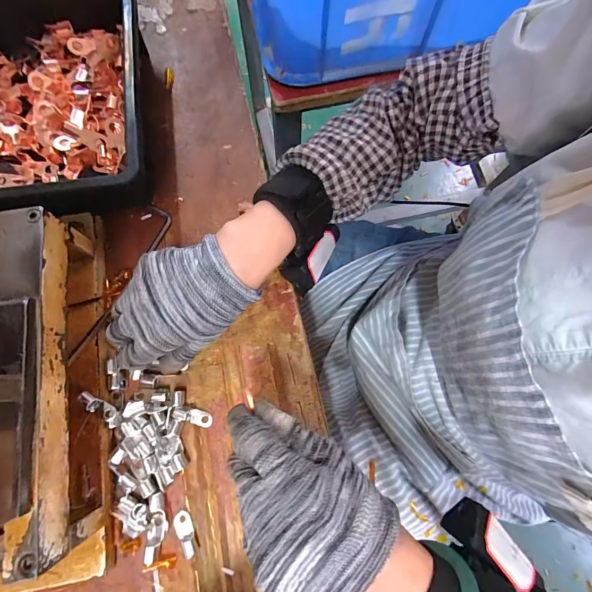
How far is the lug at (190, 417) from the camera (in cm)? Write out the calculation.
Edge pixels: (172, 412), (212, 421)
True span ≈ 3.5 cm
Apparent span = √((212 - 172)² + (421 - 412)²) = 41 px
Focal length ≈ 330 px
Distance from the camera = focal length · true span / apparent span = 330 · 3.5 / 41 = 28.2 cm
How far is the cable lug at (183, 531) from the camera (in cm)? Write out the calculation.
Edge pixels: (178, 511), (192, 557)
True span ≈ 3.8 cm
Apparent span = √((192 - 178)² + (557 - 511)²) = 48 px
Distance from the camera = focal length · true span / apparent span = 330 · 3.8 / 48 = 26.1 cm
